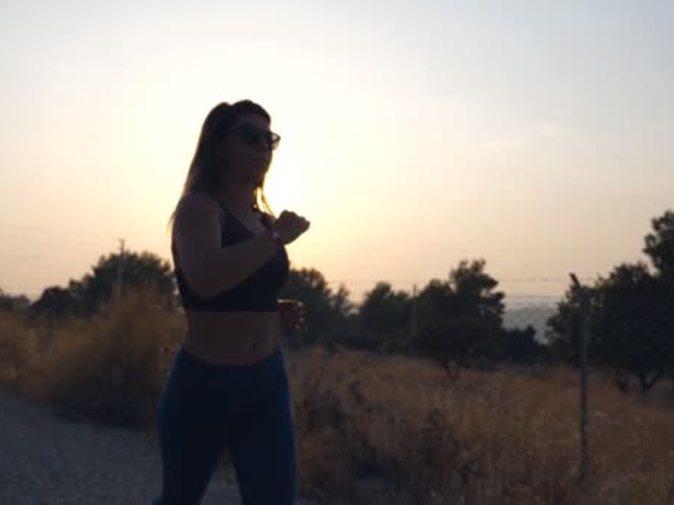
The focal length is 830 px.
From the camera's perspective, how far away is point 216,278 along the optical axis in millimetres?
2242

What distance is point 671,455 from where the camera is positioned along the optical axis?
5800mm

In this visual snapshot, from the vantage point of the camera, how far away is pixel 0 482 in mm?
5603

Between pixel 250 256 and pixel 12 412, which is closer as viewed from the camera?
pixel 250 256

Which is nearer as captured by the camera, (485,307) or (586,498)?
(586,498)

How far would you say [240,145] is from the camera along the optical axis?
2.71 metres

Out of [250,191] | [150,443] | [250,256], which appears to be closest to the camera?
[250,256]

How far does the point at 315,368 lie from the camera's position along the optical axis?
27.7 ft

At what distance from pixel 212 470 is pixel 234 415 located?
0.20 meters

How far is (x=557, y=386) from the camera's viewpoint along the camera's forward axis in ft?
23.9

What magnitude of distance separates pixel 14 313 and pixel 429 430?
10.0 metres

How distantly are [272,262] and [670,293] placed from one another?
22390mm

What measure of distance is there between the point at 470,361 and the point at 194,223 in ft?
28.2

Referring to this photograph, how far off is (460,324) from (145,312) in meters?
5.11

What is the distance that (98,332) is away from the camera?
946 centimetres

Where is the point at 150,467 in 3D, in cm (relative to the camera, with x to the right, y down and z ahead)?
(-142, 164, 637)

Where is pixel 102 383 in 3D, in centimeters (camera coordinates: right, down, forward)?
(-246, 138, 880)

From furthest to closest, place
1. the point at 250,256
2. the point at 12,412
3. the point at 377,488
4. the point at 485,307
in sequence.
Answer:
the point at 485,307 > the point at 12,412 > the point at 377,488 > the point at 250,256

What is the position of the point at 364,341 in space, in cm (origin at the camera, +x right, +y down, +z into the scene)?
(91, 298, 2777)

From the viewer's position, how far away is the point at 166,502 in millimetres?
2522

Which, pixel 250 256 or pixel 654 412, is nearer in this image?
pixel 250 256

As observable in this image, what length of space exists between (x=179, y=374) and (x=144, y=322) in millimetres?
7038

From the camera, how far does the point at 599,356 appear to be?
15448 mm
